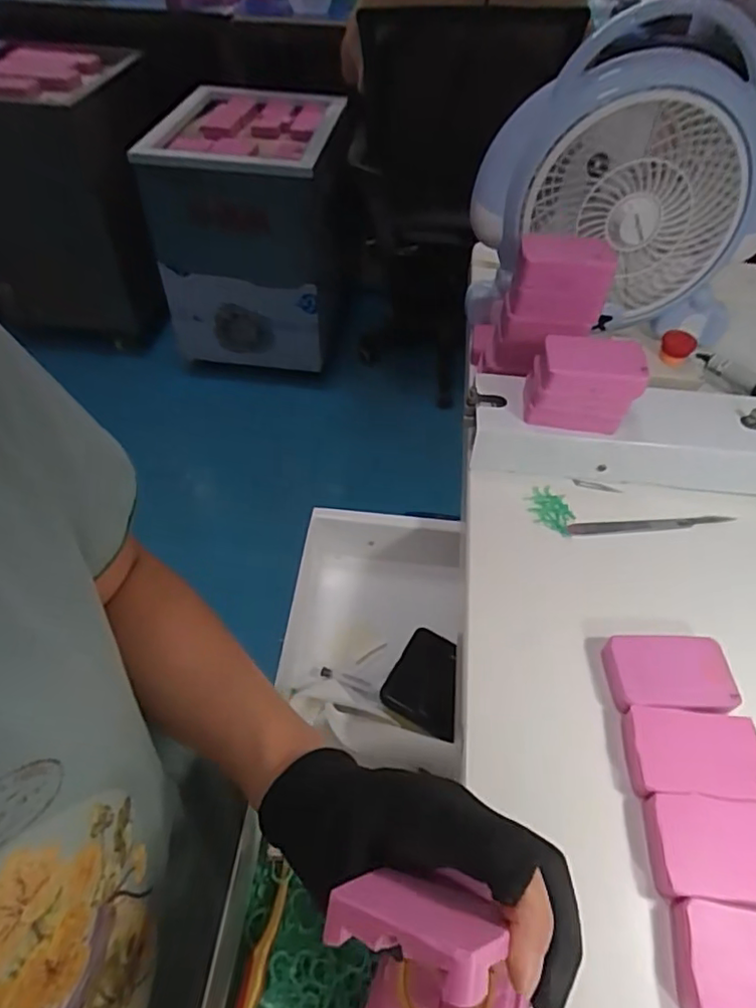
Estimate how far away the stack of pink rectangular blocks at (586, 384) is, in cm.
43.6
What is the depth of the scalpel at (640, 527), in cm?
44.3
